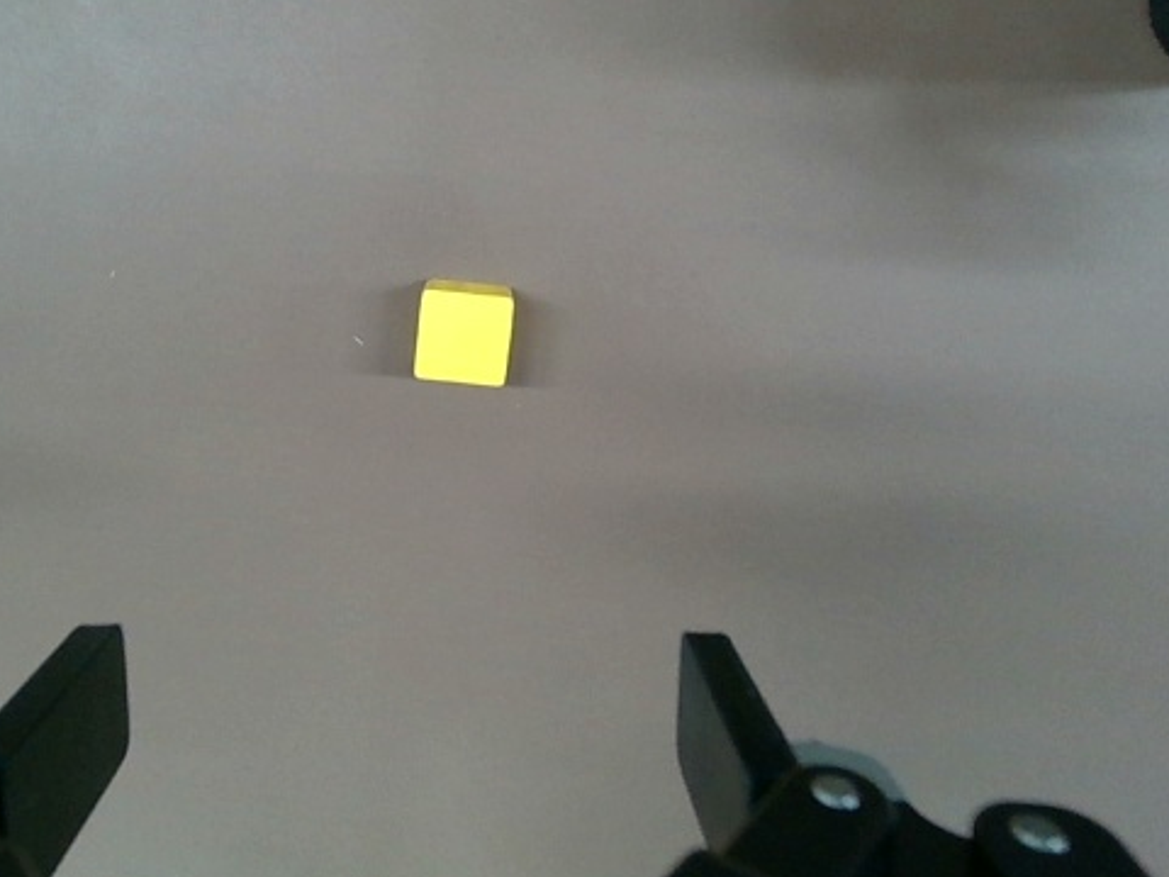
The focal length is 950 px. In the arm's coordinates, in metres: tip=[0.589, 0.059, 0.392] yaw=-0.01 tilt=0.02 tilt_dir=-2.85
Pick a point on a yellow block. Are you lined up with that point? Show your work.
Yellow block: at (468, 334)
Going straight down, the gripper lands at: (462, 342)
Gap right in the picture: about 0.004 m
Gap up in the picture: about 0.005 m
Picture right, in the arm's axes = (cos(yaw), sin(yaw)) = (cos(-0.01), sin(-0.01)) = (1.000, -0.010)
Picture up, in the arm's axes = (-sin(yaw), cos(yaw)) = (0.010, 1.000)
Move = gap right * picture right + gap up * picture up = 0.004 * (1.000, -0.010) + 0.005 * (0.010, 1.000) = (0.004, 0.005) m
New position = tip + move = (0.589, 0.059) + (0.004, 0.005) = (0.593, 0.064) m
Length of the move = sqrt(0.004^2 + 0.005^2) = 0.006 m
Lined up (within 0.02 m)? 0.006 < 0.02, so yes
